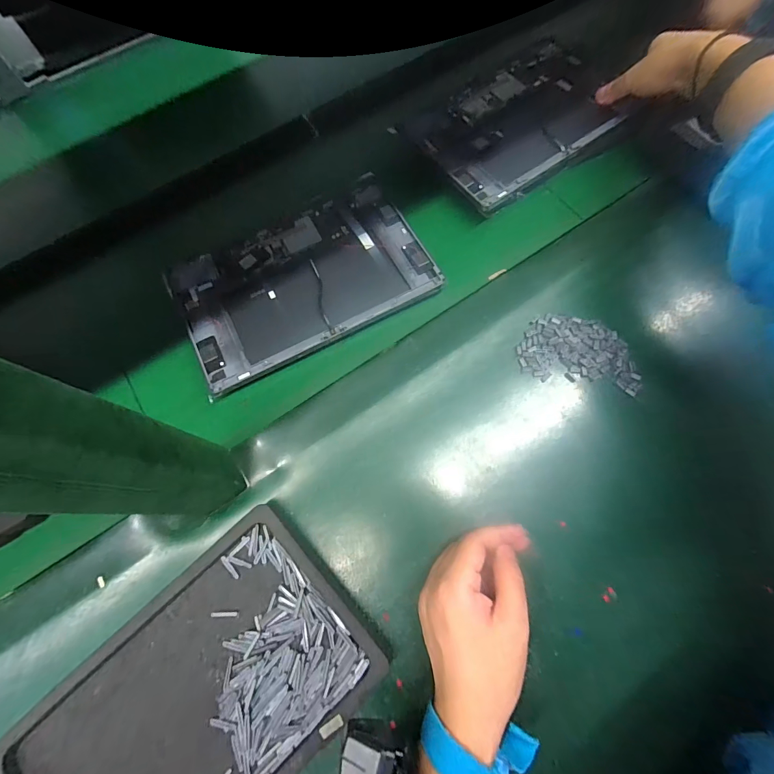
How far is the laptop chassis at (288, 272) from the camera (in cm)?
38.8
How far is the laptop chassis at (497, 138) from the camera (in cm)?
43.2
